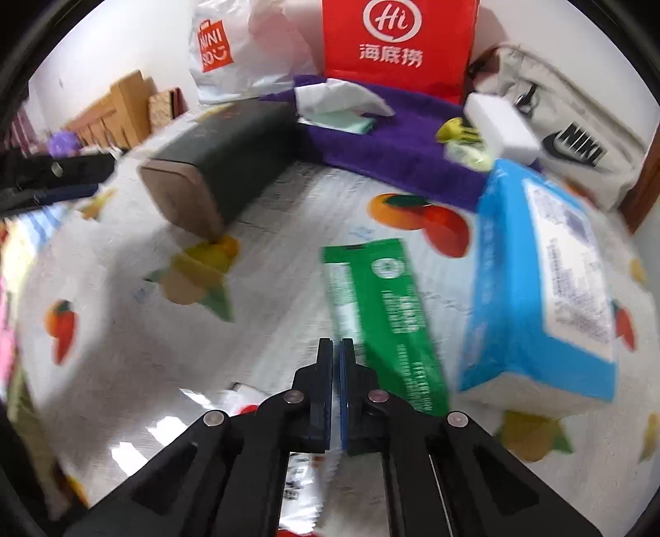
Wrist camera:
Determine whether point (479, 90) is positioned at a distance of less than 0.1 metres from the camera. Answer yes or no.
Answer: no
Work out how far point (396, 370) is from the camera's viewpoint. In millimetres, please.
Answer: It's roughly 122 millimetres from the lens.
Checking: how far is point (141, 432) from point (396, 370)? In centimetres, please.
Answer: Looks like 15.5 centimetres.
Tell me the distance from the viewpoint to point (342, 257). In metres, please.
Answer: 0.164 metres, roughly.
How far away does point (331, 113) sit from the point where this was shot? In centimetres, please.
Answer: I'd estimate 23.1 centimetres.
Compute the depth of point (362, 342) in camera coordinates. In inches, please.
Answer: Depth: 5.2 inches.
